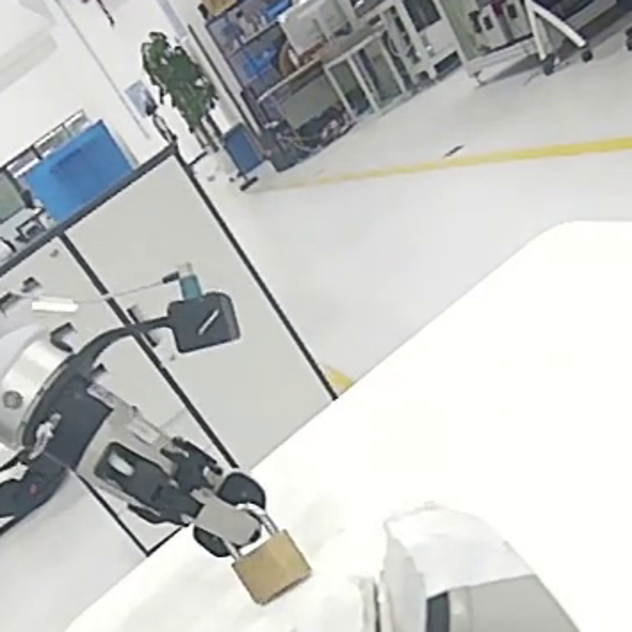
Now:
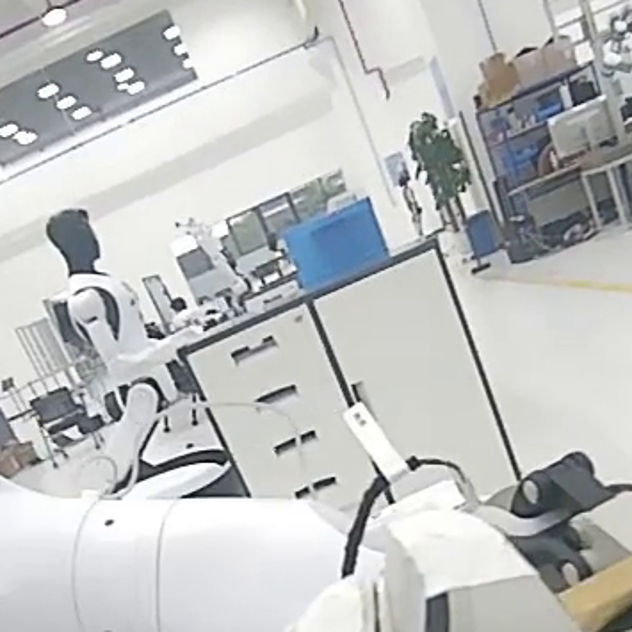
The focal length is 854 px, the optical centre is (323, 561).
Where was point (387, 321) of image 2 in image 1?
[147, 238]
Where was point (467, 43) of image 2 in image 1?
out of view
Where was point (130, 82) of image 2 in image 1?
out of view
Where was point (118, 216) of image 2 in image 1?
out of view
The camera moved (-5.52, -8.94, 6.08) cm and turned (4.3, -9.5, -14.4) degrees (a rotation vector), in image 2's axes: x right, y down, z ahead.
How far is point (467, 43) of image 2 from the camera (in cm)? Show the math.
In image 1: out of view, so can't triangulate
Depth ≈ 503.2 cm
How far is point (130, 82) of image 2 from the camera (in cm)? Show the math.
In image 1: out of view, so can't triangulate
Depth ≈ 607.4 cm
